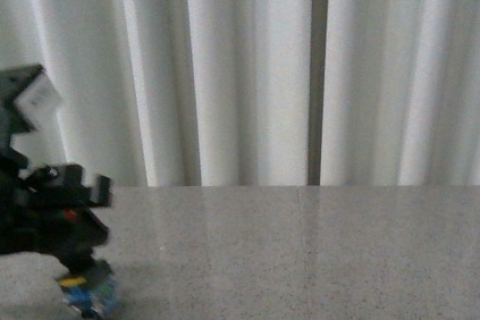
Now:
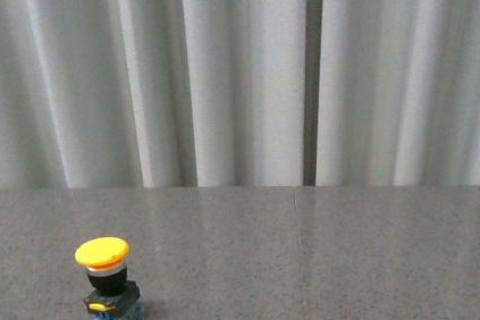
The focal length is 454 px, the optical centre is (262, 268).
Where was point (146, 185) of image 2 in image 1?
[150, 184]
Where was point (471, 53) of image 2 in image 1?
[477, 53]
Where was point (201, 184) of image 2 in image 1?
[205, 183]
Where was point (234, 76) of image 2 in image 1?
[238, 75]
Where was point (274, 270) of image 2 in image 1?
[278, 270]
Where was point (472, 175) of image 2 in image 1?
[478, 175]
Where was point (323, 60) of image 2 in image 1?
[328, 60]
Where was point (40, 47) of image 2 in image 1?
[44, 45]
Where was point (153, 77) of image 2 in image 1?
[158, 76]
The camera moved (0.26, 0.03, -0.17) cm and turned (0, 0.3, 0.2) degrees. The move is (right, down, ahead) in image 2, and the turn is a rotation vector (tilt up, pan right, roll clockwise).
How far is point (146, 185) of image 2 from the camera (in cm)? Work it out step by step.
In image 1: (150, 184)
Lens distortion: small
Without the rotation = (150, 184) rotated by (0, -0.3, -0.2) degrees = (147, 184)
Disparity in x = 147 − 146 = 1 px, too small to triangulate
Depth by eye ≈ 68.5 cm
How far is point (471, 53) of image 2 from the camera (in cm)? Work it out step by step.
In image 1: (477, 53)
Lens distortion: small
Without the rotation = (477, 53) rotated by (0, -0.3, -0.2) degrees = (473, 53)
Disparity in x = 473 − 471 = 2 px, too small to triangulate
Depth by eye ≈ 60.4 cm
